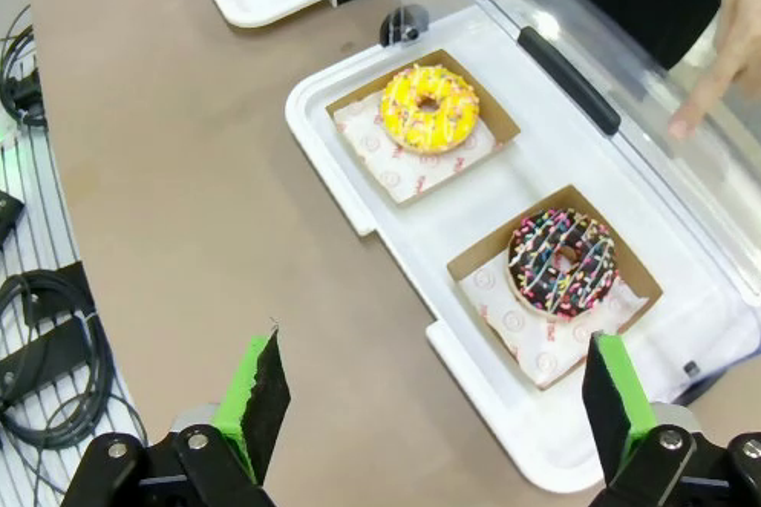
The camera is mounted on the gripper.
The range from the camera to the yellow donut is 21 in.
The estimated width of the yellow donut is 4 in.
